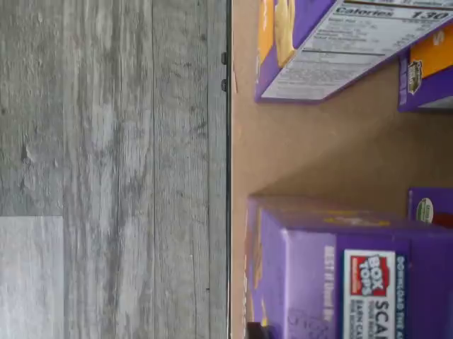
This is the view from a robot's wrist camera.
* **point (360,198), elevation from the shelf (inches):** 0
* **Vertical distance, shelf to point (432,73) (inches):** 2
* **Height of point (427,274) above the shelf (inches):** 8
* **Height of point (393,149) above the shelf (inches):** 0
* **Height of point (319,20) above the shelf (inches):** 6
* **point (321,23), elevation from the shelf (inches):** 6
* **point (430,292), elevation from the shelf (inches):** 8
